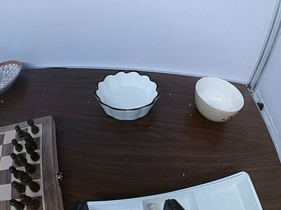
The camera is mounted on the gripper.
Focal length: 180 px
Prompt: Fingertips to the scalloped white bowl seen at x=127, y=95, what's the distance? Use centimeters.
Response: around 34.5cm

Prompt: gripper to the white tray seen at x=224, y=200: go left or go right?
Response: right

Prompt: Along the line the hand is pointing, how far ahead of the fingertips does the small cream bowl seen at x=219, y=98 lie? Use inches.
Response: around 12.1in

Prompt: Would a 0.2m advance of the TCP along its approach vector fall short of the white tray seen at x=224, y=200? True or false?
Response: false

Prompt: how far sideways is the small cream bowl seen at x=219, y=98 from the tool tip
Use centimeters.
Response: 23.0cm to the right

